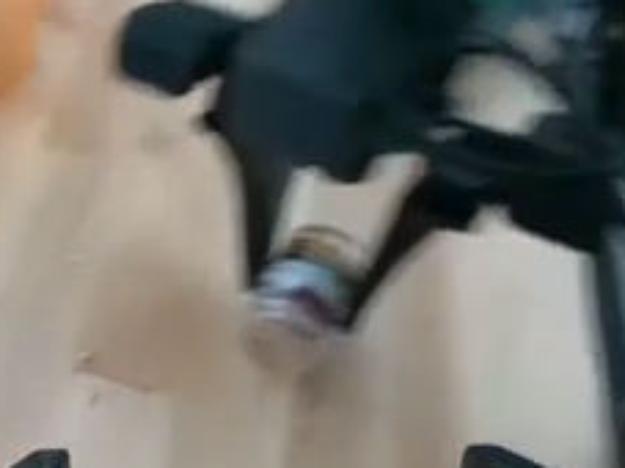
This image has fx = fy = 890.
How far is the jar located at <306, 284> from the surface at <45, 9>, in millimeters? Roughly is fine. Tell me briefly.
Just about 245 millimetres.
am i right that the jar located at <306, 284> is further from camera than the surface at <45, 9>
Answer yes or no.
no
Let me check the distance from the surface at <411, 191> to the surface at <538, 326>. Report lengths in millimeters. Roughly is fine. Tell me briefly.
Around 145 millimetres, point to point.
